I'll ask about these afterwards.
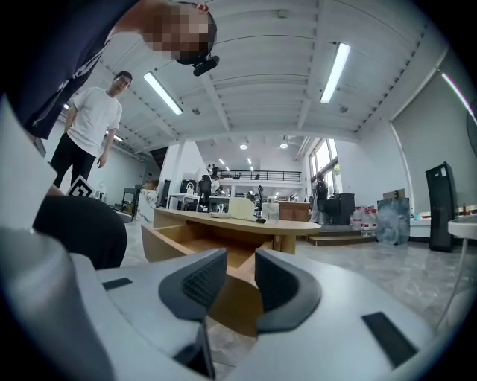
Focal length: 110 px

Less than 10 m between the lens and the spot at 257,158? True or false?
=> True.
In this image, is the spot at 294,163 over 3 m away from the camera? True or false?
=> True.
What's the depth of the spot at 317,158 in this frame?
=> 5.58 m.
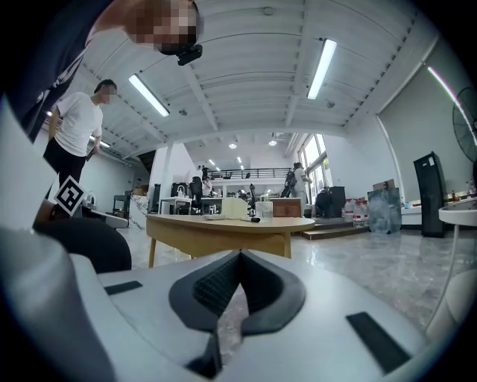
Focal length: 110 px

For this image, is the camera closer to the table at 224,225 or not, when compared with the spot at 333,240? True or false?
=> True.
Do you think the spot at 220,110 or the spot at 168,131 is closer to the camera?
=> The spot at 220,110.
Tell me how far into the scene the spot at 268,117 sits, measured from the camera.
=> 2.69 m.
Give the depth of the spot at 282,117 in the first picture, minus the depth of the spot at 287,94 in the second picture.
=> 0.66 m.
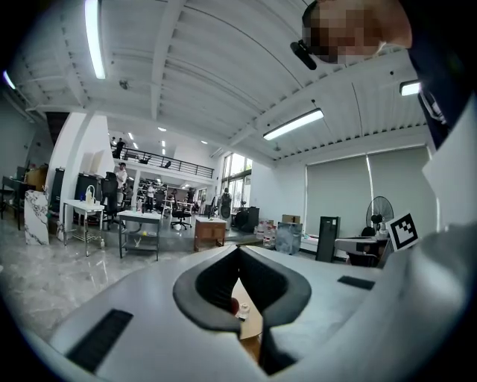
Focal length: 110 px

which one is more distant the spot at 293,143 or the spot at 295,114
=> The spot at 293,143.
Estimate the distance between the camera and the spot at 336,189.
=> 2.52 m.
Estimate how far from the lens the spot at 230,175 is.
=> 6.60 m.
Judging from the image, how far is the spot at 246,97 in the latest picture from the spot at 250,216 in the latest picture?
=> 3.34 m.
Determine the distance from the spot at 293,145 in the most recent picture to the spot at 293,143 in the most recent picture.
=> 0.11 m.
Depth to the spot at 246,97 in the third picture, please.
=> 1.62 m.
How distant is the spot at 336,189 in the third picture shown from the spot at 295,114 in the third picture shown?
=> 2.26 m.
